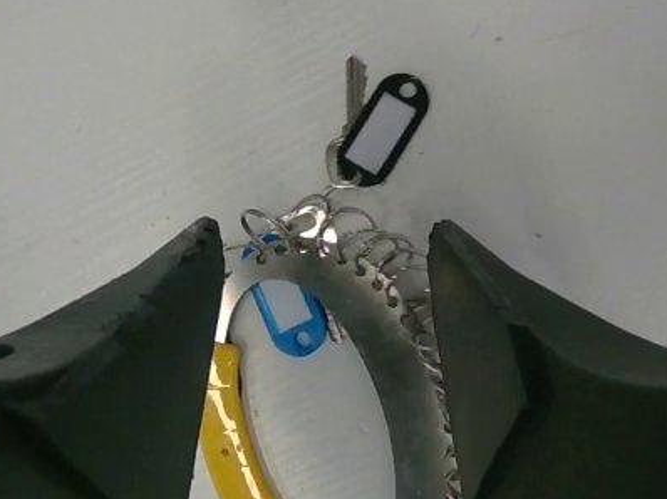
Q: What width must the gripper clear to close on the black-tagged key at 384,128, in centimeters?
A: 2.2 centimeters
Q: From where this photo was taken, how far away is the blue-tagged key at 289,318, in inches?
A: 9.7 inches
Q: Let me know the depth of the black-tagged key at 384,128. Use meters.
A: 0.254 meters
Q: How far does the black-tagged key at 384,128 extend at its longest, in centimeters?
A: 4.9 centimeters
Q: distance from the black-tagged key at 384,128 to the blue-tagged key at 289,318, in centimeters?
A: 8.2 centimeters
